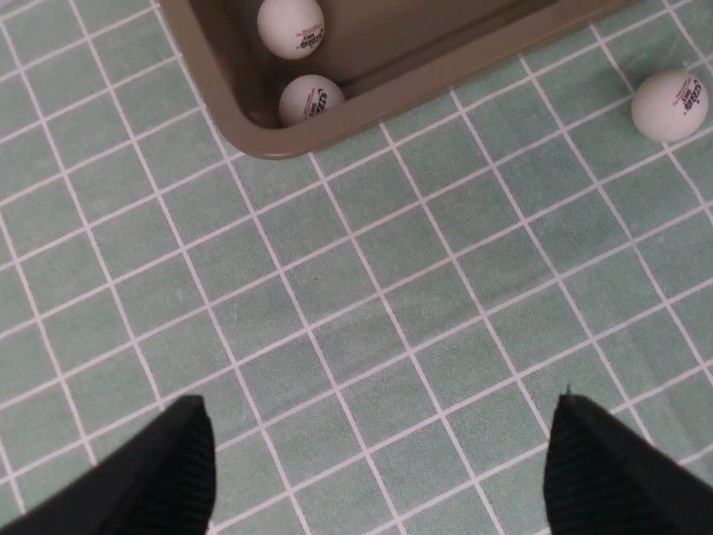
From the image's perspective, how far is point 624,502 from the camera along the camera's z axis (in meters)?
0.09

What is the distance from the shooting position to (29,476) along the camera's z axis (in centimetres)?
39.2

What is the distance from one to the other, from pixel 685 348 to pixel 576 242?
8.4 centimetres

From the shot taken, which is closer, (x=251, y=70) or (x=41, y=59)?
(x=251, y=70)

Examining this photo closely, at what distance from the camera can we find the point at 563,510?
0.356 feet

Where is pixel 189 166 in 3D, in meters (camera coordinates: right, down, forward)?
(-0.105, -0.063, 0.425)

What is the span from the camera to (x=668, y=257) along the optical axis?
1.276ft

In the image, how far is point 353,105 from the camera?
1.074ft

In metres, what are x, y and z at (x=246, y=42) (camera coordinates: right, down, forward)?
(-0.070, -0.142, 0.429)

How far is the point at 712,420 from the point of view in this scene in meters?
0.37

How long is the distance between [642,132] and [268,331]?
0.826ft

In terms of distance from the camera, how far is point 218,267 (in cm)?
40.9

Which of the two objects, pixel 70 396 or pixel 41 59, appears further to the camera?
pixel 41 59

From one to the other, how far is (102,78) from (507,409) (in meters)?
0.33

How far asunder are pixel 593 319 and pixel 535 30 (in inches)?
6.46

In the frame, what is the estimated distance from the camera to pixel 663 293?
0.39 m

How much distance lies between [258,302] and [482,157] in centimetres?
16.2

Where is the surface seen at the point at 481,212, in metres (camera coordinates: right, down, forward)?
(0.075, -0.033, 0.403)

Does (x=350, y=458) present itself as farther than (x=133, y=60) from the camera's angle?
No

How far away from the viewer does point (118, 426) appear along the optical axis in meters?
0.39

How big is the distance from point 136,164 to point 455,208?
0.665ft
